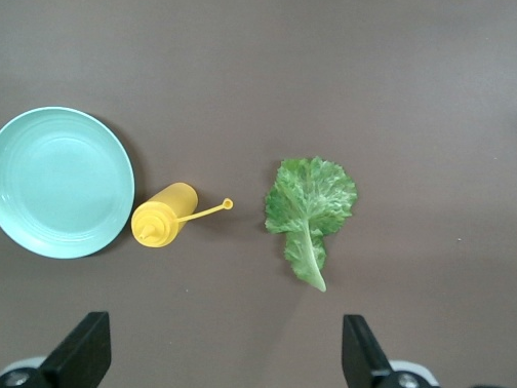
How much approach distance remains between the fingertips and the lettuce leaf @ (310, 206) in inches? Return JSON.
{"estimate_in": 14}
How far do I need to slide sideways to line up with the lettuce leaf @ (310, 206) in inches? Return JSON. Count right as positive.
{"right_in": 3}
